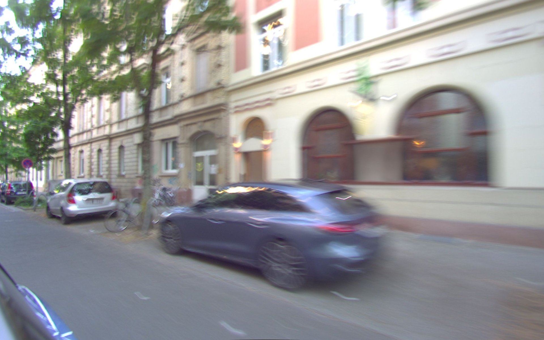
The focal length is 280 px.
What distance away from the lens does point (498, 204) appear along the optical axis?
589 cm

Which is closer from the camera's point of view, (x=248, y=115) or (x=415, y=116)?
(x=415, y=116)

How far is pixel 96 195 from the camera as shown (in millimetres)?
10316

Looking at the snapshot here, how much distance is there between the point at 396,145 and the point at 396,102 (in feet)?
3.59

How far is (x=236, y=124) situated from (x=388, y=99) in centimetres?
581

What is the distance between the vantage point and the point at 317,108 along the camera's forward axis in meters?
8.78

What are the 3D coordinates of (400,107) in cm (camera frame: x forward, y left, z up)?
(718, -337, 152)

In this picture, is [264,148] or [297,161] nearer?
[297,161]

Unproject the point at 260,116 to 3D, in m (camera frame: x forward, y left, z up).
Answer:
(10.37, 0.28, 1.86)

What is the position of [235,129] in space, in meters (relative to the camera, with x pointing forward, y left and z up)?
(11.22, 1.30, 1.53)

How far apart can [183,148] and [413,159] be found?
32.2 feet

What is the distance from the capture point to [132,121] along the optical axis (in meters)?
17.3

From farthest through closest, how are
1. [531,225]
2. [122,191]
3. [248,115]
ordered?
[122,191] → [248,115] → [531,225]

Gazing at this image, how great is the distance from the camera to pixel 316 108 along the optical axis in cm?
883

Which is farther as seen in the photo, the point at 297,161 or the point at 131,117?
the point at 131,117

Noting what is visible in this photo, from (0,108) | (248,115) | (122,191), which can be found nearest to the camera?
(248,115)

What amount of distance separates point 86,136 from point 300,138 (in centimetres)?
1997

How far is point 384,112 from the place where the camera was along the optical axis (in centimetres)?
746

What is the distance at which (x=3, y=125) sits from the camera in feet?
82.2

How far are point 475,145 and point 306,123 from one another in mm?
4547

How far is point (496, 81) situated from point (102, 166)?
21.6m

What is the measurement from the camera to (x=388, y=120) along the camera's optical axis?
7376 millimetres

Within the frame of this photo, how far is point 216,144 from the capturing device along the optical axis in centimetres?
1233
